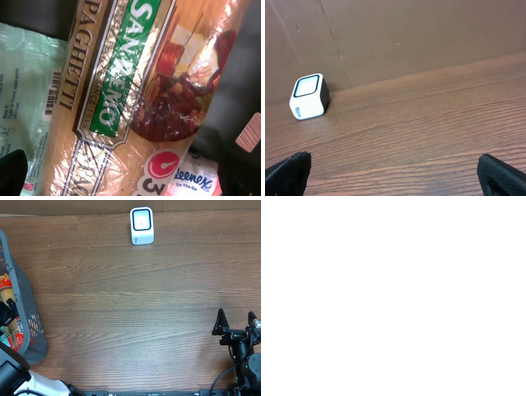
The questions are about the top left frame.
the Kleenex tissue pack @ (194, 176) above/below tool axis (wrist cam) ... 1 inch down
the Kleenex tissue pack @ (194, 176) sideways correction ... 2 inches to the right
